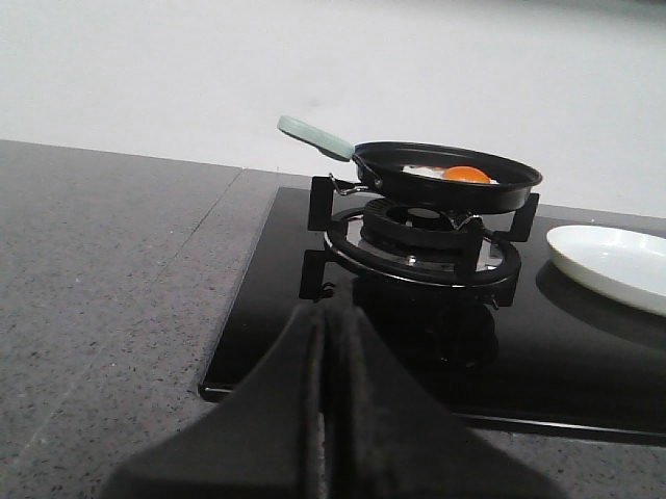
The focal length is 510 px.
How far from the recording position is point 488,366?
30.4 centimetres

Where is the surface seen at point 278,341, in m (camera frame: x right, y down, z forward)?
(-0.011, 0.024, 0.104)

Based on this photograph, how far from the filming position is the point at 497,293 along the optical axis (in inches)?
16.11

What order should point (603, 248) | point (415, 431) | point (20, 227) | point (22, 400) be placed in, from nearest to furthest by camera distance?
point (415, 431)
point (22, 400)
point (20, 227)
point (603, 248)

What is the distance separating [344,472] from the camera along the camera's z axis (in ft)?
0.242

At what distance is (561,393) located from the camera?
0.942 ft

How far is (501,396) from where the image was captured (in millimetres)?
278

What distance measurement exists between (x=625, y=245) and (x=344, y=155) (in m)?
0.333

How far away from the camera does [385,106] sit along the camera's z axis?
71.0 centimetres

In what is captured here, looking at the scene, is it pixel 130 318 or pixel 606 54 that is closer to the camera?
pixel 130 318

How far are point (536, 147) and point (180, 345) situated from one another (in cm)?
60.7

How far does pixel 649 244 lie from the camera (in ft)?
1.723

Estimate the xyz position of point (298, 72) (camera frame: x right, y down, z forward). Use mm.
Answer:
(-48, -209, 692)

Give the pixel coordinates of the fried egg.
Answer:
(458,175)

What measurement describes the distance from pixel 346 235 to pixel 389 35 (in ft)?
1.128

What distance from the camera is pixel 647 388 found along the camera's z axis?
30.1 cm

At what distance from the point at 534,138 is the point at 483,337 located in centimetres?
47.6

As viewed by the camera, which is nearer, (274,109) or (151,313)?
(151,313)
